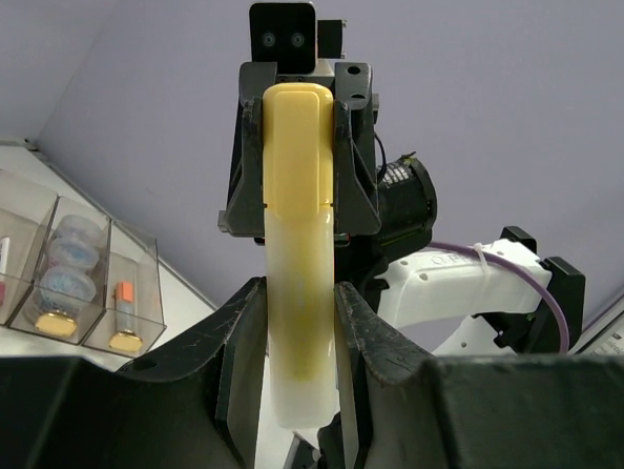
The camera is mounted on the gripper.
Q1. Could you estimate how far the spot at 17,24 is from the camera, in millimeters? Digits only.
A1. 642

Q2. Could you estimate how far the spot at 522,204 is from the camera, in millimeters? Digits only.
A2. 679

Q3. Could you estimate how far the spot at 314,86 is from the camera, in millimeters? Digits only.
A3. 134

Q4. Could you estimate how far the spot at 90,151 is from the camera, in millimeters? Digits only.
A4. 817

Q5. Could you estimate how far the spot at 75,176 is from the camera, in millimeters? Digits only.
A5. 831

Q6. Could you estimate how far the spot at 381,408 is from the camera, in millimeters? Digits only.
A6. 47

